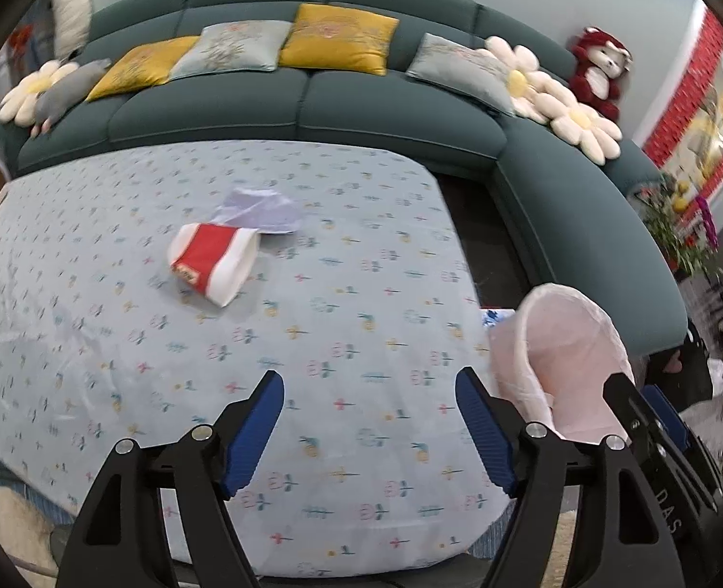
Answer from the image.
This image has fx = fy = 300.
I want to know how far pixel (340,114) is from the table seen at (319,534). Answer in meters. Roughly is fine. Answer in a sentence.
The direct distance between pixel (340,114) and the table seen at (319,534) works out to 0.94 metres.

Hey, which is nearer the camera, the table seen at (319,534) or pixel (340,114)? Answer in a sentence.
For the table seen at (319,534) versus pixel (340,114), closer to the camera is the table seen at (319,534).

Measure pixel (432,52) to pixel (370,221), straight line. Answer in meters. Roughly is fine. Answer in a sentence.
Measured in 3D, the distance from pixel (432,52) to pixel (370,221) is 1.03 metres.

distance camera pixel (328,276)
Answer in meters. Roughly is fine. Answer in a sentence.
Pixel (328,276) sits 0.32 metres from the camera.

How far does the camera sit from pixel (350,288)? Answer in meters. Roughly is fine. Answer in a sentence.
The camera's distance to pixel (350,288) comes out to 0.32 metres.

